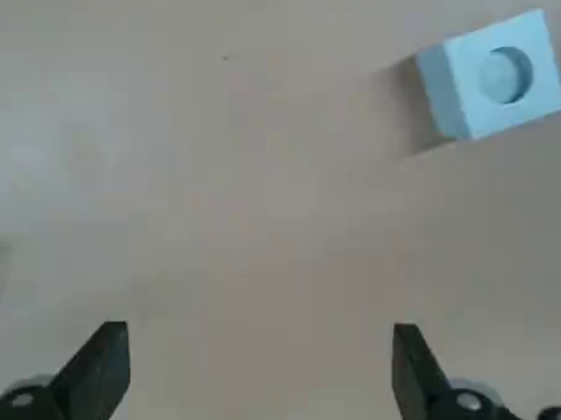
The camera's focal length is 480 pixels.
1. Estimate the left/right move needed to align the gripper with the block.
For the block: 18.3 cm to the right.
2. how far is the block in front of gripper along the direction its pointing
Around 28.7 cm forward.
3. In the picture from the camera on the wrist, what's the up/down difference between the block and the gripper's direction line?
Should be 10.4 cm up.
